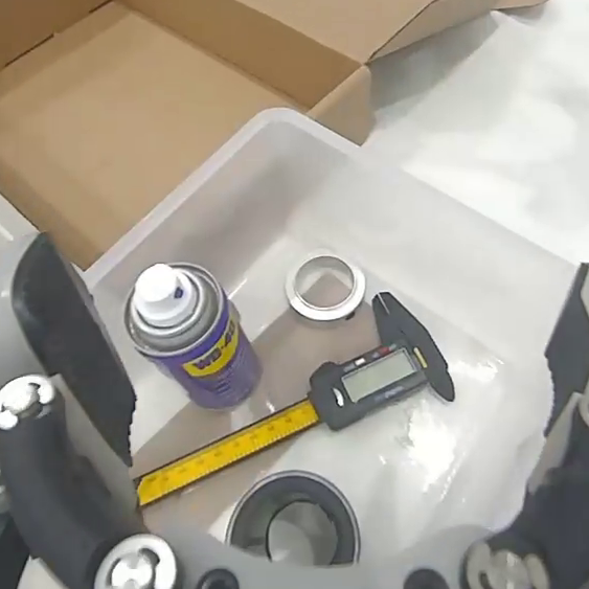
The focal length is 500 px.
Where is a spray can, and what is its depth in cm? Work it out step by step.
Pixel: (194, 335)
Endpoints: (162, 370), (228, 298)
Size in pixels = √((228 - 162)² + (370 - 298)²) = 98 px
True size ≈ 4.2 cm
Depth = focal length · true size / size in pixels = 500 · 4.2 / 98 = 21.4 cm
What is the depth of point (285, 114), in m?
0.269
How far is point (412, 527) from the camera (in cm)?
25.0
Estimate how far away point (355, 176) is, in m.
0.267
